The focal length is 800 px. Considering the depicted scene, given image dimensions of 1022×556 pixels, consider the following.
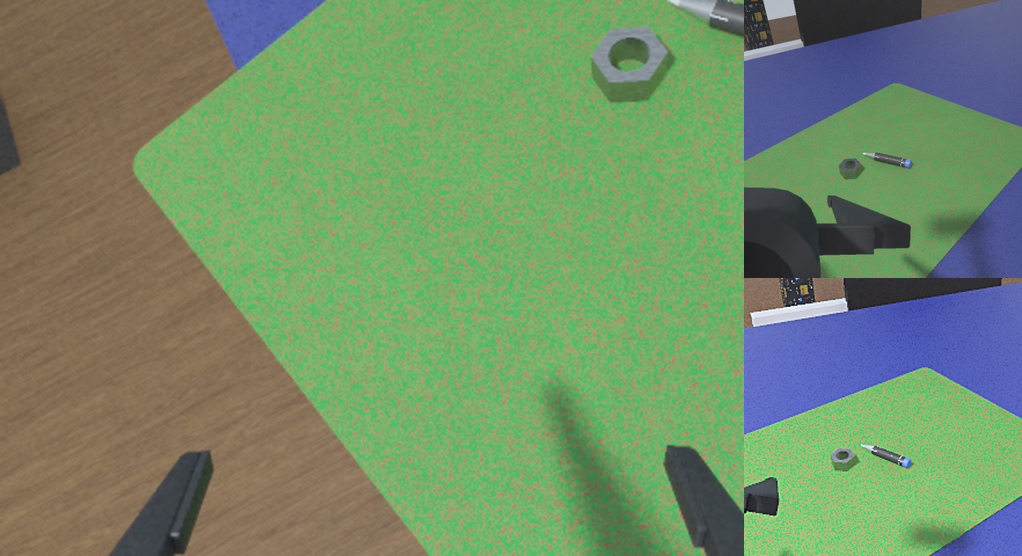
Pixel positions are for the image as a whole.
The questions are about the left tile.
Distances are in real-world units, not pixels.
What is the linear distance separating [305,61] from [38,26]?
1.625m

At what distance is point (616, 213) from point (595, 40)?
10.4 centimetres

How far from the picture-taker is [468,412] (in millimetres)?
358

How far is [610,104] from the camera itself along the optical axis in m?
0.400

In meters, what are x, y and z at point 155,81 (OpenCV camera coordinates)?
(-0.439, -0.401, 1.708)

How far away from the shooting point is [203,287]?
1.472 m

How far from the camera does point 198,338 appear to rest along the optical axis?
56.35 inches

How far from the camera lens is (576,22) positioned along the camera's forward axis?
42.6cm

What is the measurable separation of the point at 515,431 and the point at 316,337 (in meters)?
0.109

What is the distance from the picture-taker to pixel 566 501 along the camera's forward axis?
1.081ft

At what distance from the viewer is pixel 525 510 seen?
33.3cm

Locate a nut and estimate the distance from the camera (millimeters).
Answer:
(626,50), 402 millimeters

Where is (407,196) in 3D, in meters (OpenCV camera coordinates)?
(0.019, -0.042, 0.413)

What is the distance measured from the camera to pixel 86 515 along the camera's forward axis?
1.355m
